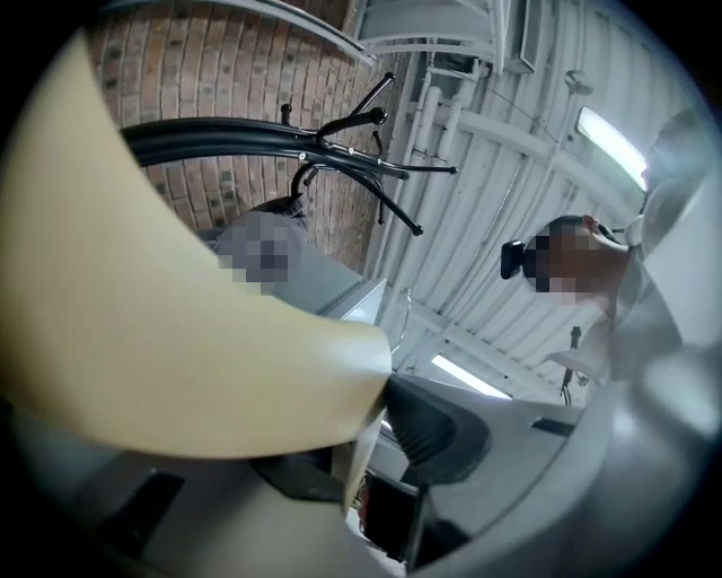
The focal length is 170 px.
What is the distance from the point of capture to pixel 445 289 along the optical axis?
184.8 centimetres

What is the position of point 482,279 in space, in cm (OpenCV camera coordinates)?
(120.1, -11.2, 152.0)

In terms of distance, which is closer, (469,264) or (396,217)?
(396,217)

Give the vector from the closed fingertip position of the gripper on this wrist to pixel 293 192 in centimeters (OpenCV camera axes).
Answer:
(-12.5, -21.8, 14.1)

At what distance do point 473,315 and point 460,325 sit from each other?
0.223 m

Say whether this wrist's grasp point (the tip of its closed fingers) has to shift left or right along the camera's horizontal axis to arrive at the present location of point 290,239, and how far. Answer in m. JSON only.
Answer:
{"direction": "left", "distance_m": 0.113}

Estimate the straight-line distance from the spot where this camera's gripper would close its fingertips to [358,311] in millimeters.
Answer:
289

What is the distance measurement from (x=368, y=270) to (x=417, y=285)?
0.647 metres

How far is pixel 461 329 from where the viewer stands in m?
1.922

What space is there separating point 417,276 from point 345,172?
183.7 centimetres

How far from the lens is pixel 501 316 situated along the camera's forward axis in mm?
1571

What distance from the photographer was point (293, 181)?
241mm

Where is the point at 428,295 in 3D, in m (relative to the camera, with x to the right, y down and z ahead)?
(0.793, 0.059, 2.016)

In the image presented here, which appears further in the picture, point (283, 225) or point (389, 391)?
point (283, 225)

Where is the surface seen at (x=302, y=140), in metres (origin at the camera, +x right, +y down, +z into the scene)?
(-0.087, -0.215, 0.189)

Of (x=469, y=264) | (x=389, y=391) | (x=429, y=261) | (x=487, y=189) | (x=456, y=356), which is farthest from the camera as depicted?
(x=456, y=356)

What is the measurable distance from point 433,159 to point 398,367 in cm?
324.8

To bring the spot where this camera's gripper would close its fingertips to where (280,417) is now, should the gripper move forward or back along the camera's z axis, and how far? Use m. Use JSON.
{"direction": "back", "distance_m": 0.052}

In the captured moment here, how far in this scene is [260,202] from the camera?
61.8cm

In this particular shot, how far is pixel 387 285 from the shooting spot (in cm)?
184.0

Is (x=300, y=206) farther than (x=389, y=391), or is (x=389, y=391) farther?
(x=300, y=206)

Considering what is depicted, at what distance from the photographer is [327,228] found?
1.075m

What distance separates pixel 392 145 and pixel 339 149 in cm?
129.4

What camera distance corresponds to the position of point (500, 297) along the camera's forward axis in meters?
1.493

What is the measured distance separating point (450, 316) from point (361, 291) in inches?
74.36

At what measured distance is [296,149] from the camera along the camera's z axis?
7.51 inches

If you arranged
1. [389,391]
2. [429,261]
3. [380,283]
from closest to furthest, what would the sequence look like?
[389,391] < [380,283] < [429,261]
